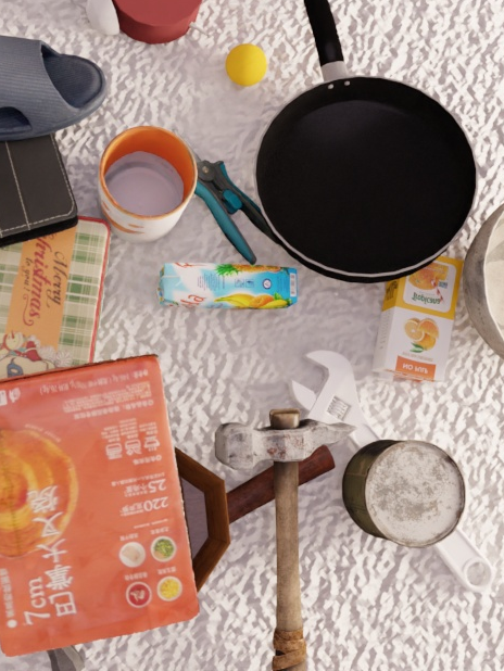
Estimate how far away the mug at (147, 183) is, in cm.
88.1
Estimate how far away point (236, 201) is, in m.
0.926
